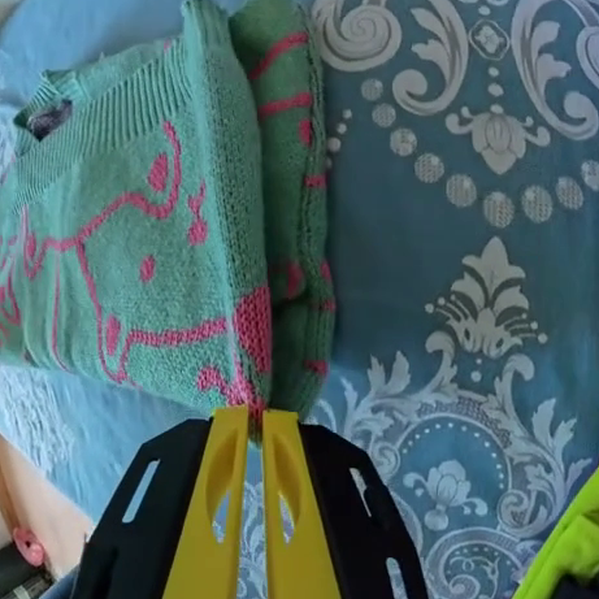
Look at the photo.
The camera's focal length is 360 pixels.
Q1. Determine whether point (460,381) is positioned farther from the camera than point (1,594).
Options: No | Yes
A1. No

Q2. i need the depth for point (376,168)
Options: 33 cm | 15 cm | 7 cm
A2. 33 cm

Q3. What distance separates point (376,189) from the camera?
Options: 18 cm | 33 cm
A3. 33 cm

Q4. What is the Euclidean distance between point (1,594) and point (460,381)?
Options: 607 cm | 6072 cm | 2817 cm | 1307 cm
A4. 607 cm

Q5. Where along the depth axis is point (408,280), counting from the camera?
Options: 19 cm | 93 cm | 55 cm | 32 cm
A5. 32 cm

